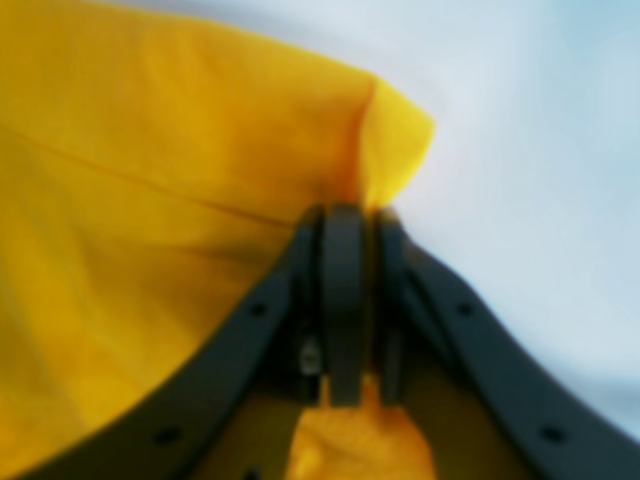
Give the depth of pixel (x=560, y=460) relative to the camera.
Around 5.1cm.

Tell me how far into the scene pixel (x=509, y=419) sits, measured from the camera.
5.7cm, roughly.

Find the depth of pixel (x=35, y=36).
Its depth is about 14.4cm.

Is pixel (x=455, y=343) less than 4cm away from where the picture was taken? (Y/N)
N

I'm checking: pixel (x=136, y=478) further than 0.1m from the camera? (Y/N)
N

